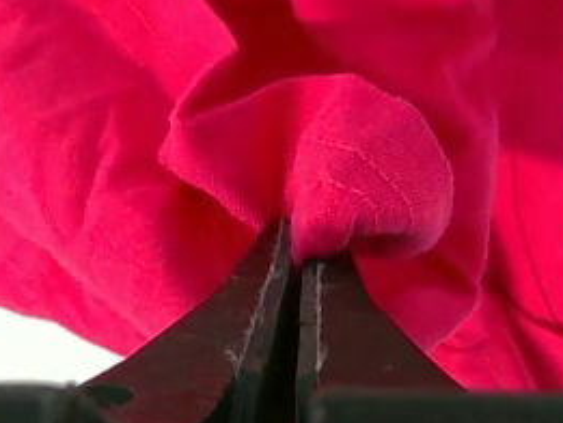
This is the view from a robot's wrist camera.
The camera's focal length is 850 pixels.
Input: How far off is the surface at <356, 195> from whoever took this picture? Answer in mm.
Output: Maybe 134mm.
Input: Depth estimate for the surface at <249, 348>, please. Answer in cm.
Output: 9.1cm from the camera.
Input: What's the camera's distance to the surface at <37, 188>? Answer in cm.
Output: 19.4cm.
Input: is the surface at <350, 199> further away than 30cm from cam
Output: No
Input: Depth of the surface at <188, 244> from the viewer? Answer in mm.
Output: Somewhere near 175mm.
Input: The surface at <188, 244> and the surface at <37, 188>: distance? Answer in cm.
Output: It's about 4.2cm.
